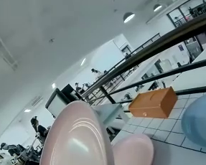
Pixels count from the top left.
Euclidean distance the large pink plate located at (75, 145) to the smaller pink plate located at (134, 150): 31.2 cm
the smaller pink plate located at (134, 150)-the large pink plate located at (75, 145) closer to camera: the large pink plate
more distant: the spot at pixel (41, 110) or the spot at pixel (121, 115): the spot at pixel (41, 110)
the spot at pixel (194, 97) distance from viewpoint: 39.6 cm
farthest of the spot at pixel (103, 114) and the spot at pixel (70, 156): the spot at pixel (103, 114)
nearer the camera, the spot at pixel (159, 56) or the spot at pixel (62, 150): the spot at pixel (62, 150)
